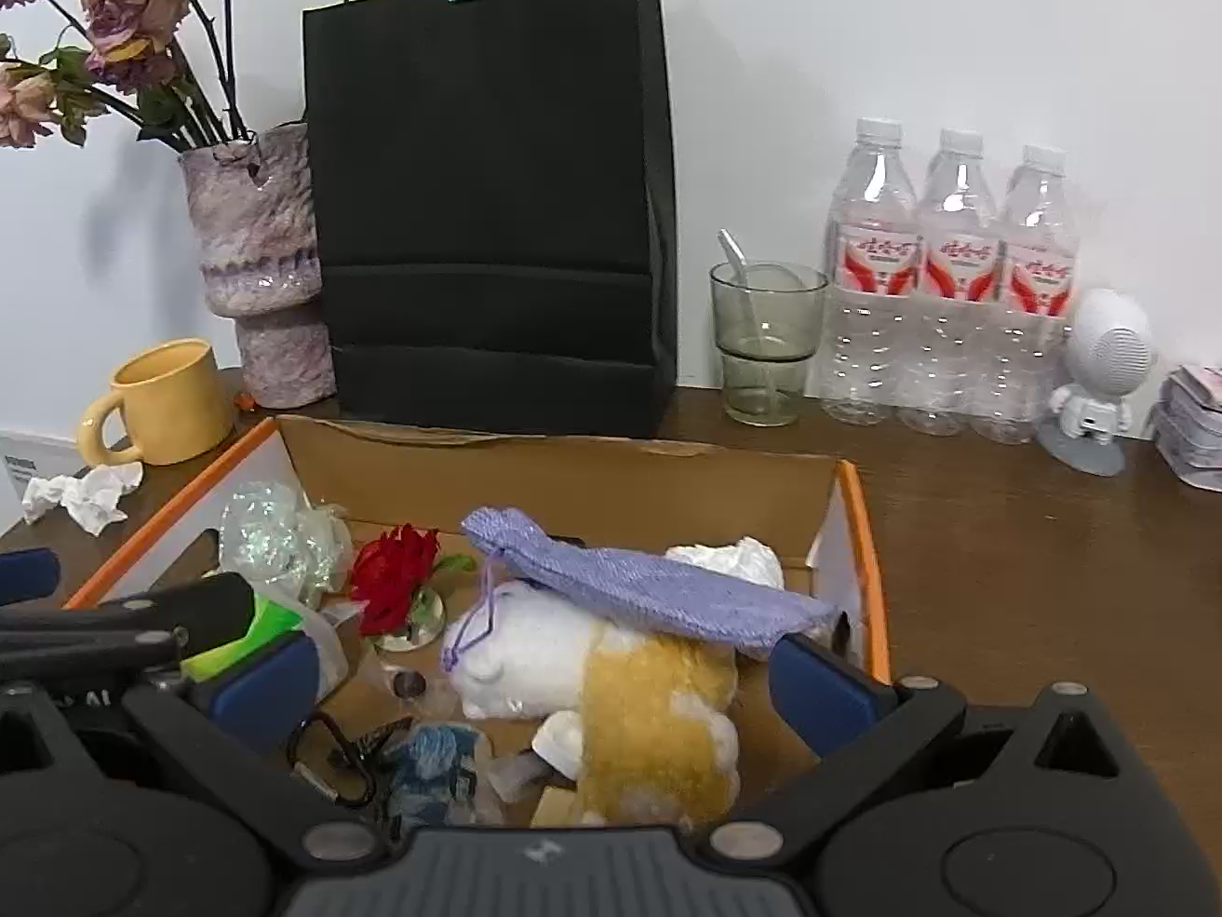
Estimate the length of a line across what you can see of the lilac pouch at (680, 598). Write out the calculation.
True span ≈ 13.8 cm
Opposite edges: (465, 536), (799, 633)
Span in the image = √((799 - 465)² + (633 - 536)²) = 348 px
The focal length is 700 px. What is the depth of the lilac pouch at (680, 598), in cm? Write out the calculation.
Depth = focal length × true span / span in the image = 700 × 13.8 / 348 = 27.8 cm
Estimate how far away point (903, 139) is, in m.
0.413
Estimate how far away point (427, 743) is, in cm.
24.7
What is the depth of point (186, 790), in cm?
6.6
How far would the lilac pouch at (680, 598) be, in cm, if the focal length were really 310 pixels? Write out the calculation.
Depth = focal length × true span / span in the image = 310 × 13.8 / 348 = 12.3 cm
